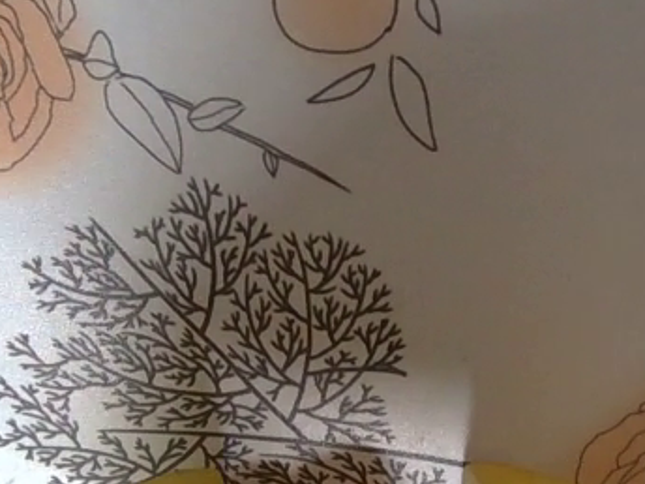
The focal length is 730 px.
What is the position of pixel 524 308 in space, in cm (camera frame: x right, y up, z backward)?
(2.3, -0.8, -8.4)

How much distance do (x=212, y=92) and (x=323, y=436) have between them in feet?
0.145

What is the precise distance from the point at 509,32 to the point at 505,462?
0.170 feet

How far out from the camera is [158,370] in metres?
0.091

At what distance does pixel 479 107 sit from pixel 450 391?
0.034 meters

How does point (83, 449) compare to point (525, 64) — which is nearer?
point (525, 64)

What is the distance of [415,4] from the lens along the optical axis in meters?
0.073

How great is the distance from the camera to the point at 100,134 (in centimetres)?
8.1

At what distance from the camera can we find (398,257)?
0.083 m

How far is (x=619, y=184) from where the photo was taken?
0.254 feet

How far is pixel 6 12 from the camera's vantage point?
0.253 ft

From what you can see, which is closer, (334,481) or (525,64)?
(525,64)

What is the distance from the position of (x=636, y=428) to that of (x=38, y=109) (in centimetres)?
7.9

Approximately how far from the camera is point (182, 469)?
3.55 inches

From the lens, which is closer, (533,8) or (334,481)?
(533,8)

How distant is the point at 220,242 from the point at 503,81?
36mm

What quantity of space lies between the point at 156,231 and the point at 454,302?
0.035 meters

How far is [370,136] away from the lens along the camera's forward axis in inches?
3.07

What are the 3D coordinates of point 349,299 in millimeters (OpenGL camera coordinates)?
(3, -7, -85)

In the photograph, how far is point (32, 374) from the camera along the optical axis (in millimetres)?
93

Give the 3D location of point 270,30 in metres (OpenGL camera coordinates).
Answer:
(-0.005, 0.022, -0.075)
